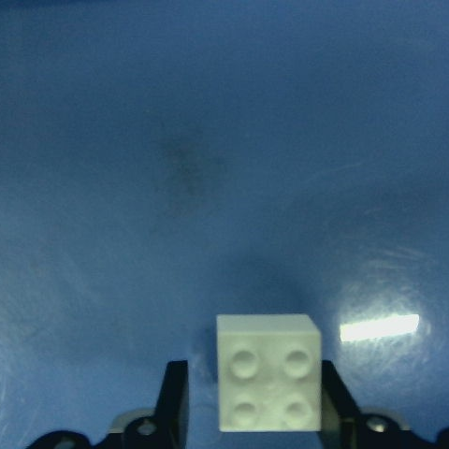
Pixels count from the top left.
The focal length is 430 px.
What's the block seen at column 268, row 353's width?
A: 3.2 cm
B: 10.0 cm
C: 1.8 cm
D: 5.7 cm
A
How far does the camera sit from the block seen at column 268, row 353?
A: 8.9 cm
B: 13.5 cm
B
